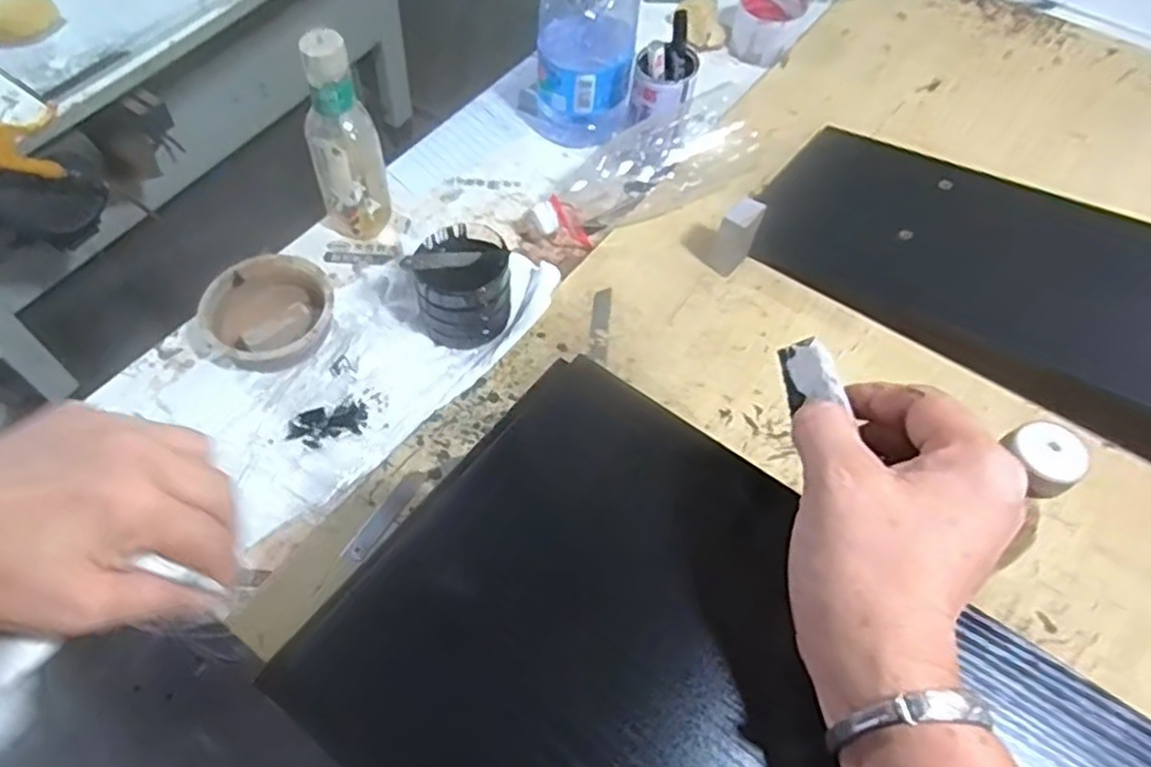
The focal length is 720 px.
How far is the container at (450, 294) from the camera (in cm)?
69.5
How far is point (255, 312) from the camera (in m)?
0.697
